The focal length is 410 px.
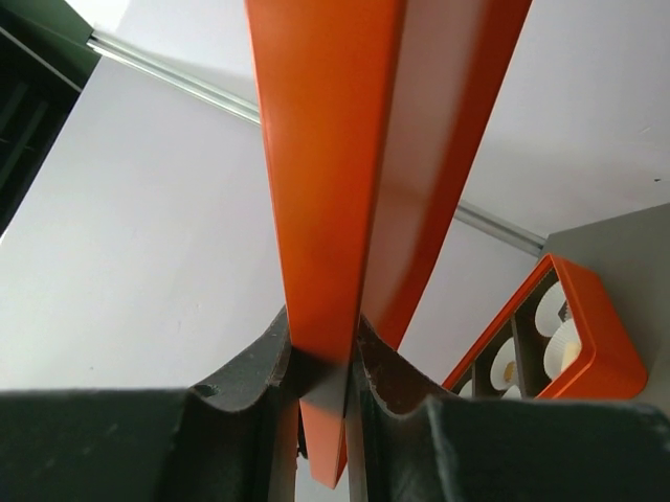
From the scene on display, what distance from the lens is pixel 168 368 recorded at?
774 millimetres

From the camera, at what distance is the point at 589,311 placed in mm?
413

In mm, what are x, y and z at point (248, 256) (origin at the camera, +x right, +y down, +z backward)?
(-164, 4, -781)

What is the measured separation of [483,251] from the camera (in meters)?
0.761

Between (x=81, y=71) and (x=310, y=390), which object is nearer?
(x=310, y=390)

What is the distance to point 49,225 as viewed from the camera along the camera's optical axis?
79.8 cm

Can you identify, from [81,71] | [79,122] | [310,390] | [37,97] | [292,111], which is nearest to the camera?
[292,111]

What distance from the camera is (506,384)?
1.759ft

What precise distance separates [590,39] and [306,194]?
0.326 m

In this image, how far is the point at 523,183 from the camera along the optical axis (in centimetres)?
57.0

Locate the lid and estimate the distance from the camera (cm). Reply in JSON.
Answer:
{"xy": [347, 157], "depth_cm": 6.5}

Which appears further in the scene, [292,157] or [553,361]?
[553,361]

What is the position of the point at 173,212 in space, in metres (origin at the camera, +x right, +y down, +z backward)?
(-0.313, -0.081, -0.791)

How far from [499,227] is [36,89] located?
2.375 m

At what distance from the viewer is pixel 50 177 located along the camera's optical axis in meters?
0.804

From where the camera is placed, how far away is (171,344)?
0.777 m

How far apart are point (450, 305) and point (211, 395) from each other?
73.2 cm
